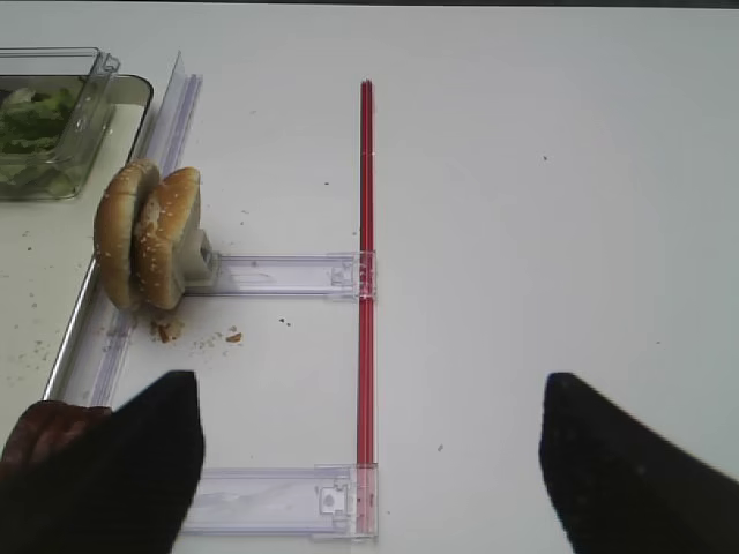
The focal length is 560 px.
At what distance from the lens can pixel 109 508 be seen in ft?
0.27

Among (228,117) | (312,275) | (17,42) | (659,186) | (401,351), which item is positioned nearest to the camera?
(401,351)

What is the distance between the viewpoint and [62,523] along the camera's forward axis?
7.0 cm

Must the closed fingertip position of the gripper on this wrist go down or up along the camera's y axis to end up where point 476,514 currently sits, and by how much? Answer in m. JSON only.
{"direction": "down", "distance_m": 0.108}

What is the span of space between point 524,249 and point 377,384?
157 mm

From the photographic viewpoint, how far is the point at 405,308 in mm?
392

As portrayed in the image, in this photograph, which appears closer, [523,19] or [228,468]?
[228,468]

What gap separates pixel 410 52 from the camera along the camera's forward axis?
0.57 meters

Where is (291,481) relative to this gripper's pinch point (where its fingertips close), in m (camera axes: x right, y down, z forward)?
(-0.046, 0.093, 0.202)

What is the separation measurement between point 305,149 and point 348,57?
5.52 inches

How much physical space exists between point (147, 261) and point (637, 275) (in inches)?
13.19

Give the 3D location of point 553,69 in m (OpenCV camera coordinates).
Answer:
(0.179, -0.188, 0.561)

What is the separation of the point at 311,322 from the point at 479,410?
0.407 ft

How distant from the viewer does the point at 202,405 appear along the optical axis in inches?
13.65

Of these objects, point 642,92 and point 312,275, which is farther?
point 642,92

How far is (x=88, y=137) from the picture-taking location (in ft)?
1.51

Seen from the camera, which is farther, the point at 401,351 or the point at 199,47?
the point at 199,47

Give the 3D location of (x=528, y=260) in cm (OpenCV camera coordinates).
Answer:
(11.6, 0.0, 41.9)

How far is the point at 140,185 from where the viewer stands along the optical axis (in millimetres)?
333

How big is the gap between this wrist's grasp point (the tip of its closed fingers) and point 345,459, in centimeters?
22.6

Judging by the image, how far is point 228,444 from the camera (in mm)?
333

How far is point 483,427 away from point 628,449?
0.27 m

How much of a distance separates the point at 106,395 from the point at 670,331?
36.9cm

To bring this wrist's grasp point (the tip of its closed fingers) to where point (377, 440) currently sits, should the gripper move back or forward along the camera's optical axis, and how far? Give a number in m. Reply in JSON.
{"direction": "forward", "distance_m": 0.217}

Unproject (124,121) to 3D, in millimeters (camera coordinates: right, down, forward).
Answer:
(-219, -121, 500)

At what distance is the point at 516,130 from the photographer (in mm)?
506

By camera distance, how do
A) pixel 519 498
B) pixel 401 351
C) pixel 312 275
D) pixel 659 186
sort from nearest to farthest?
pixel 519 498 → pixel 401 351 → pixel 312 275 → pixel 659 186
